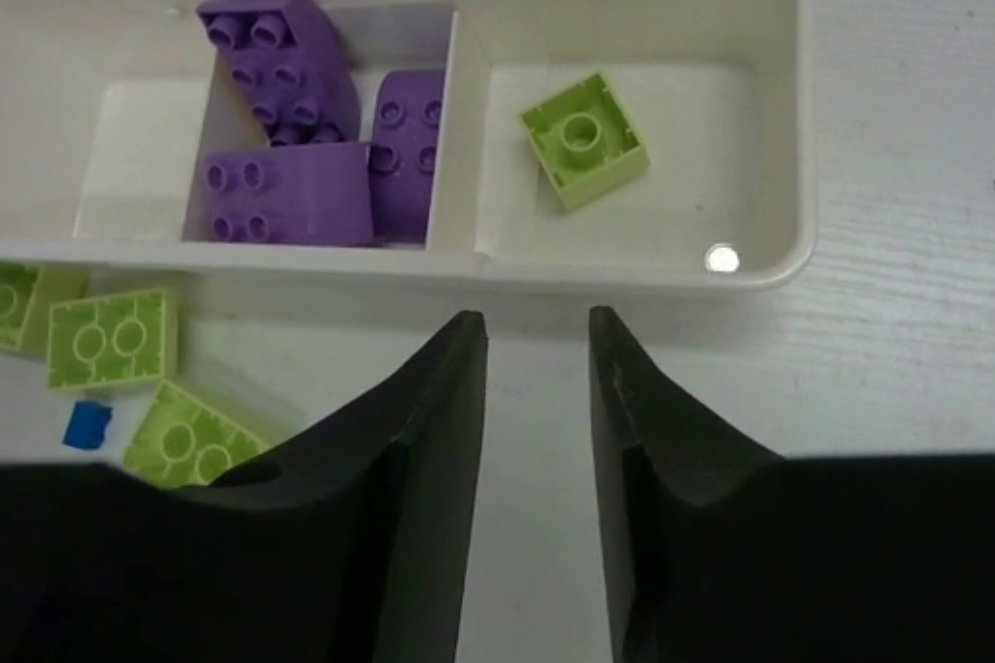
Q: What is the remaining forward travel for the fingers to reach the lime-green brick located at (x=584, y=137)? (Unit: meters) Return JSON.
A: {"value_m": 0.108}
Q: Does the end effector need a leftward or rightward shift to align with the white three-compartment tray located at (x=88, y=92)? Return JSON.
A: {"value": "left"}
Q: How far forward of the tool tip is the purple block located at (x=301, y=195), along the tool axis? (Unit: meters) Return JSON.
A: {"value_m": 0.076}
